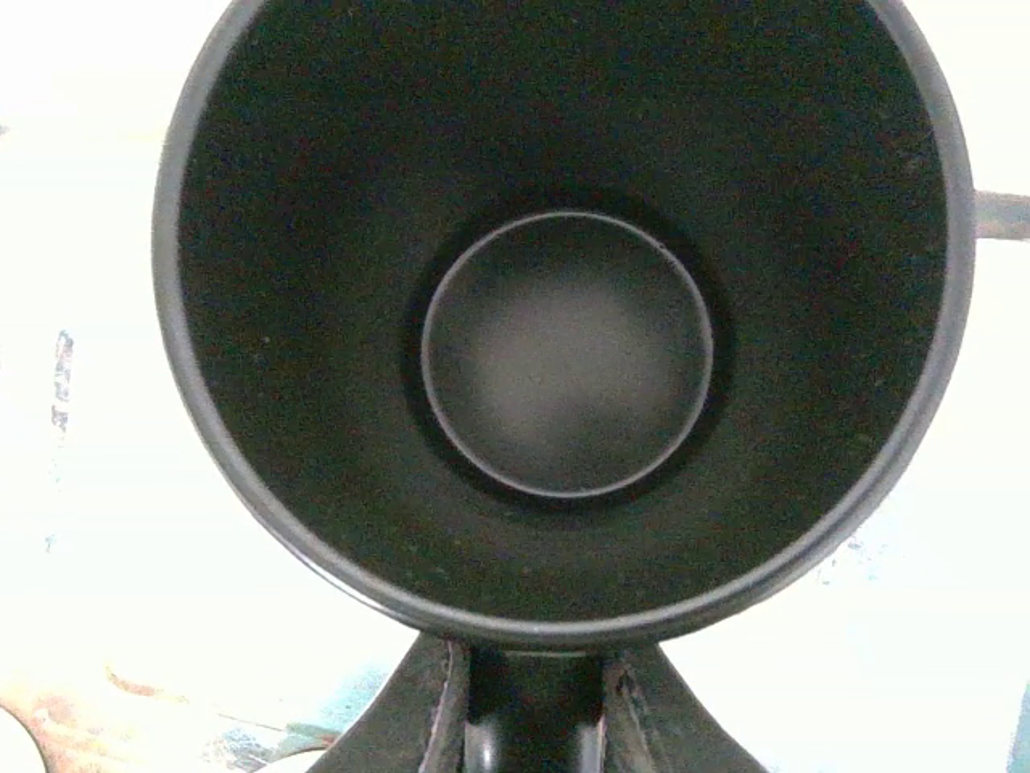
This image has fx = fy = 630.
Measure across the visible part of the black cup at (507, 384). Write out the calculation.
True span ≈ 7.2 cm
Edges: (179, 384), (945, 384)
Span in the image = 945 − 179 = 766 px
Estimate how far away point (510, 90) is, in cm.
9.5
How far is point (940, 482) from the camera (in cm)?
14.7
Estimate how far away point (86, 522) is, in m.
0.187
